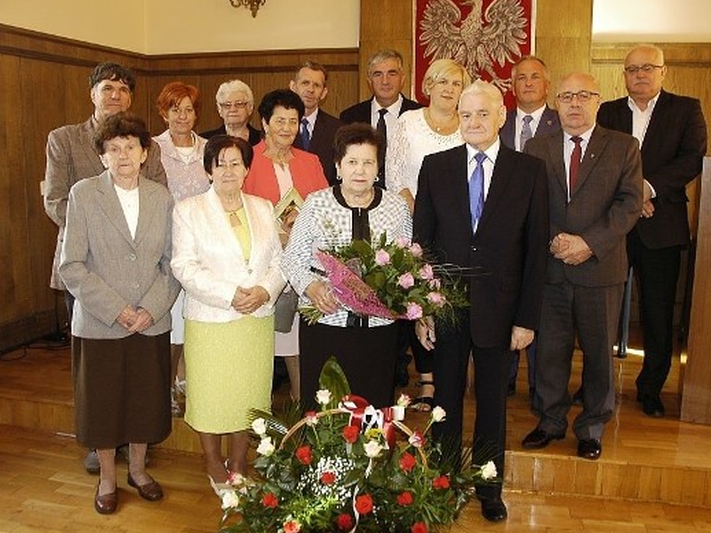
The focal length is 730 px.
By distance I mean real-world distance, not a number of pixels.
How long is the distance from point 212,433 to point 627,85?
2715mm

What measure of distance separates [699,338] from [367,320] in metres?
1.98

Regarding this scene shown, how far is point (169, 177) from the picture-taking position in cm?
370

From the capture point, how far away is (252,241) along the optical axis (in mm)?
3038

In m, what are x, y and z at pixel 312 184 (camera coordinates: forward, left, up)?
(3.47, 0.20, 0.39)

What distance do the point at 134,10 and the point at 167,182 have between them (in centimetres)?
365

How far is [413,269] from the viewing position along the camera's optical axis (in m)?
2.44

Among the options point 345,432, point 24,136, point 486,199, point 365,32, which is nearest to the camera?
point 345,432

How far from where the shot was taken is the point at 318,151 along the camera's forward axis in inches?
160

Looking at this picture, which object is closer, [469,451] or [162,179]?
[469,451]

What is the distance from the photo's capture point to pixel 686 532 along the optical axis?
10.2ft

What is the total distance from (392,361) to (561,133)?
1.29 metres

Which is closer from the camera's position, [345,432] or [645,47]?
[345,432]

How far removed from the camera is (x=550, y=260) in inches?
131

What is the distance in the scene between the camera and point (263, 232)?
307 cm

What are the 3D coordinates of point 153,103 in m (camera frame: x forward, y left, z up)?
(6.87, 1.90, 1.53)

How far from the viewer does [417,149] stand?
11.0 feet

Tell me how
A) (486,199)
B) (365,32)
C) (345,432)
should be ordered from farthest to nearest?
(365,32) → (486,199) → (345,432)

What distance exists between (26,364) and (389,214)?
3.19 m

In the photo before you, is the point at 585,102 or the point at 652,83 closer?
the point at 585,102

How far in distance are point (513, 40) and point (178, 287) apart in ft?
12.6

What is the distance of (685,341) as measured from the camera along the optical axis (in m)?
3.97

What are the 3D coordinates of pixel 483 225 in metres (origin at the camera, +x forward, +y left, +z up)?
(2.76, -0.48, 0.15)
